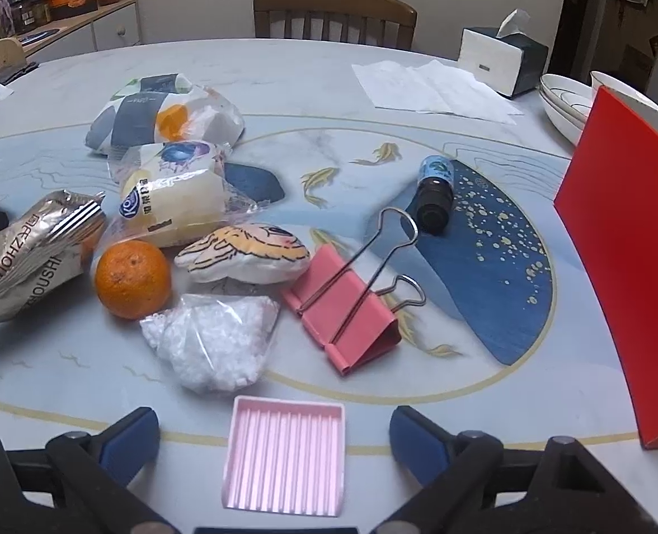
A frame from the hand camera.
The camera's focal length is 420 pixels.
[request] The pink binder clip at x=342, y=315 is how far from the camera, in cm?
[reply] 17.6 cm
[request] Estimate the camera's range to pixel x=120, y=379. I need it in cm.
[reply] 15.8 cm
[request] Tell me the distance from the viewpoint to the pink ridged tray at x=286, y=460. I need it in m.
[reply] 0.141 m
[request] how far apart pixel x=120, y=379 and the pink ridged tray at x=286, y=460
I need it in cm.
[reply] 8.0 cm
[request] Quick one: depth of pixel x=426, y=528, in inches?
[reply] 2.2 in
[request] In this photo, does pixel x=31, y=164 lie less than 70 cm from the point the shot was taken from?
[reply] Yes
